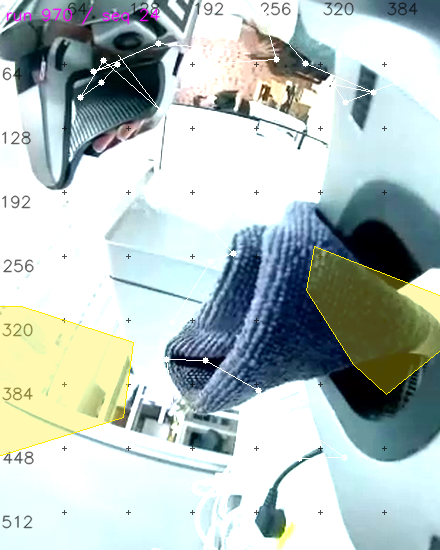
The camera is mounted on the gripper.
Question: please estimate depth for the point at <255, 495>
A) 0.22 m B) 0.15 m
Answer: A

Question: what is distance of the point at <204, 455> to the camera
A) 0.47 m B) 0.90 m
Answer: A

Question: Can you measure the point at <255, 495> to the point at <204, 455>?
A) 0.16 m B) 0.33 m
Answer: B

